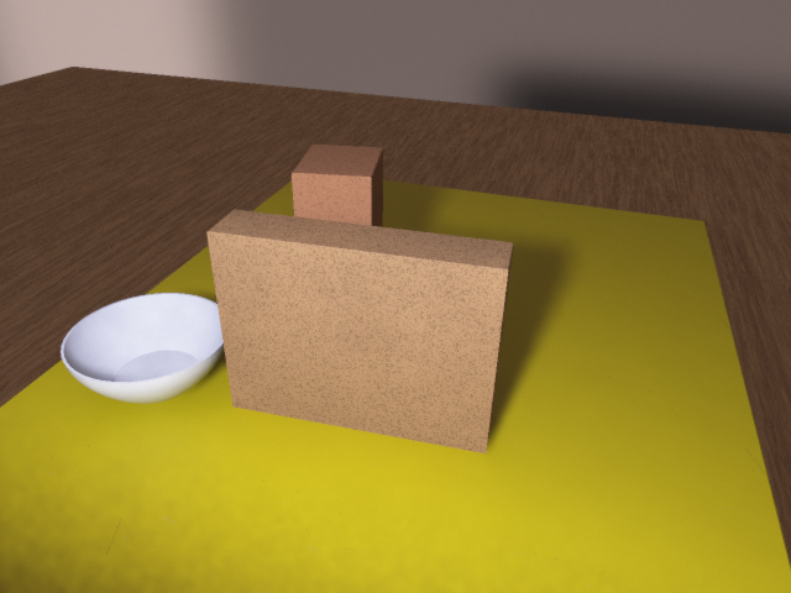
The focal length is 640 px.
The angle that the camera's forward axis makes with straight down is 59°.
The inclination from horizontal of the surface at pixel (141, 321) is 57°.
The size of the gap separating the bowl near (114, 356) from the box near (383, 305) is 0.018 m.
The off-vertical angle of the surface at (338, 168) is 90°.
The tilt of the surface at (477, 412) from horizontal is 90°.
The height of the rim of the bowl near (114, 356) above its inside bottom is 0.051 m.
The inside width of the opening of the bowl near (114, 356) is 0.151 m.
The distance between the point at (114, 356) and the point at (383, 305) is 0.325 m.
